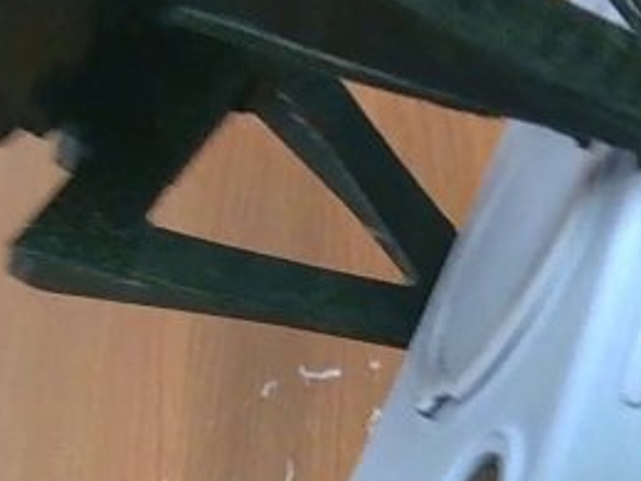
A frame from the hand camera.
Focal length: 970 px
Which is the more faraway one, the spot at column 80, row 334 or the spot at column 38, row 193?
The spot at column 38, row 193

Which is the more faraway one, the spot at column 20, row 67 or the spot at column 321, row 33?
The spot at column 20, row 67

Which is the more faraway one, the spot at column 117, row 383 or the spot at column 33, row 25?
The spot at column 117, row 383

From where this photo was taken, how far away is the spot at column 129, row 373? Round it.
About 40 centimeters

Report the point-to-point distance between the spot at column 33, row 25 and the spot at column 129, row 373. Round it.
About 31 centimeters

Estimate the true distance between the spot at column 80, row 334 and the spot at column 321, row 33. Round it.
About 37 centimeters

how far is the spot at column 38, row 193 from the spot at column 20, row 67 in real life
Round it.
About 41 centimeters

